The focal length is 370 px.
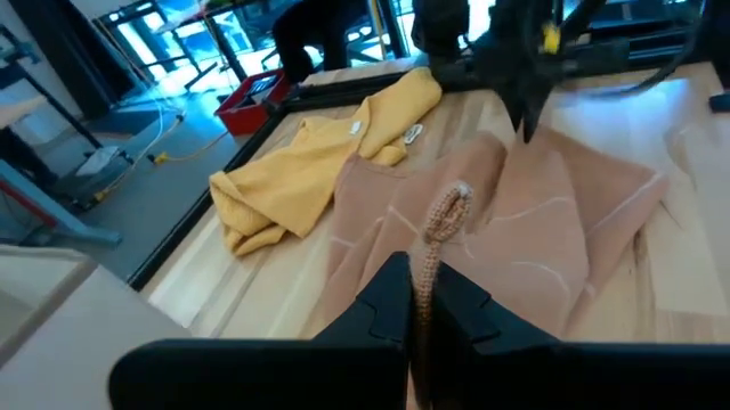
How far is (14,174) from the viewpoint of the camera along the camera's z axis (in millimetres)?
2090

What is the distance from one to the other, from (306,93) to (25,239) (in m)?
2.96

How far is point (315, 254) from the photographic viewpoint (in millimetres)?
477

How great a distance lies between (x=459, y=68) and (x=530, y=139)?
0.841 ft

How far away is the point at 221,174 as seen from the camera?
0.55 m

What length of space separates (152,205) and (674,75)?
8.715 feet

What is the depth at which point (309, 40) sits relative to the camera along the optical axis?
2.52 meters

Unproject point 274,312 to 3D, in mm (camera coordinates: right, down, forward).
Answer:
(-109, 121, 428)

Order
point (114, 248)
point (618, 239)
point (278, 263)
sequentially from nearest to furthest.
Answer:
point (618, 239)
point (278, 263)
point (114, 248)

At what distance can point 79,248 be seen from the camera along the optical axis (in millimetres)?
2296

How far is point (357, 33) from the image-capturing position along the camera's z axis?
2.54m

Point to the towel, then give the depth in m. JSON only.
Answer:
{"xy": [514, 228], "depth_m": 0.365}

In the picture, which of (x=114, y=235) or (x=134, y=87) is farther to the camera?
(x=134, y=87)

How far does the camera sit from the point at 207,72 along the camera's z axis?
154.82 inches

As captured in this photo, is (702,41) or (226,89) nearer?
(702,41)

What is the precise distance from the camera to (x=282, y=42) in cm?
256.9

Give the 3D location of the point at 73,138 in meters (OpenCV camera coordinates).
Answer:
(-2.812, -0.669, 3.485)

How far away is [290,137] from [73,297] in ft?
1.80
